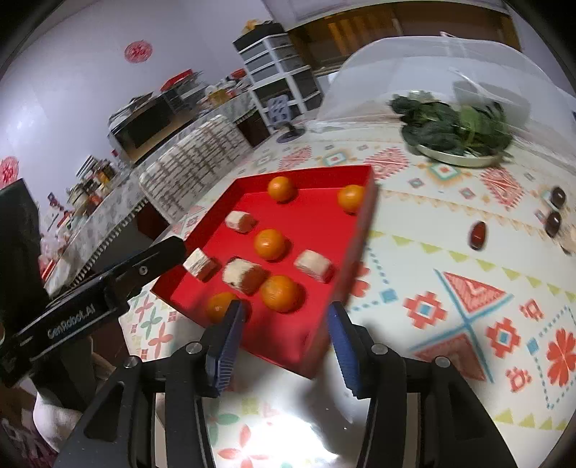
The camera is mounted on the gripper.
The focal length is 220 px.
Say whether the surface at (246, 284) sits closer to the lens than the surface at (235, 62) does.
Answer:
yes
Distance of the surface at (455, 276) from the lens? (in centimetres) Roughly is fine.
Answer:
roughly 15 centimetres
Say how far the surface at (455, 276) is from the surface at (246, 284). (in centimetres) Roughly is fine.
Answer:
roughly 20 centimetres
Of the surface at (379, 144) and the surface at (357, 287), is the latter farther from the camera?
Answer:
no
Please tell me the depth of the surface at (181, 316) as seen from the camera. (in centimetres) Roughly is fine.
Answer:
roughly 25 centimetres
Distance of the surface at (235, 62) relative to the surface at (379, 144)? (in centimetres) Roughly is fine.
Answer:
roughly 189 centimetres
